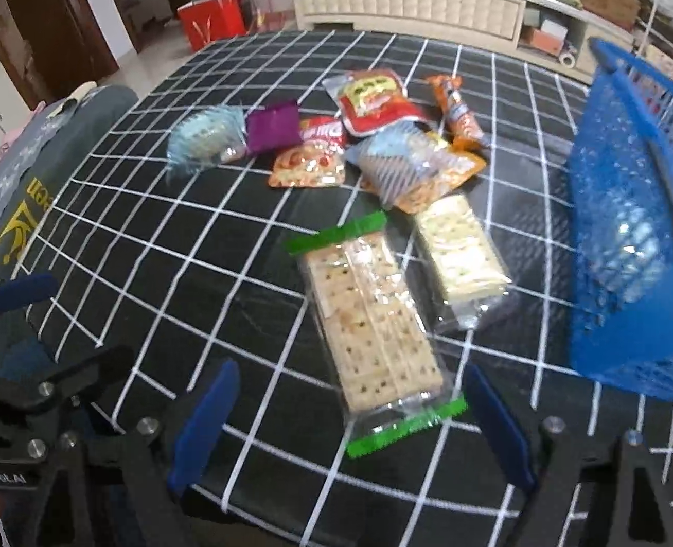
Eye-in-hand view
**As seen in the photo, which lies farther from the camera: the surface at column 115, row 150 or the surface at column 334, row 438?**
the surface at column 115, row 150

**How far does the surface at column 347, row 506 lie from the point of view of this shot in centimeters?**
13.7 centimeters

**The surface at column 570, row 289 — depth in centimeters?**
17.7 centimeters

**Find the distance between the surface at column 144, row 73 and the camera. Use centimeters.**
159.6 centimeters

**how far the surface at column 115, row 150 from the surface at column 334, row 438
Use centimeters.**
42.6 centimeters

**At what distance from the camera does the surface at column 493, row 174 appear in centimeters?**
23.0 centimeters

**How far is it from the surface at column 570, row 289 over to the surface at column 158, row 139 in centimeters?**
43.9 centimeters

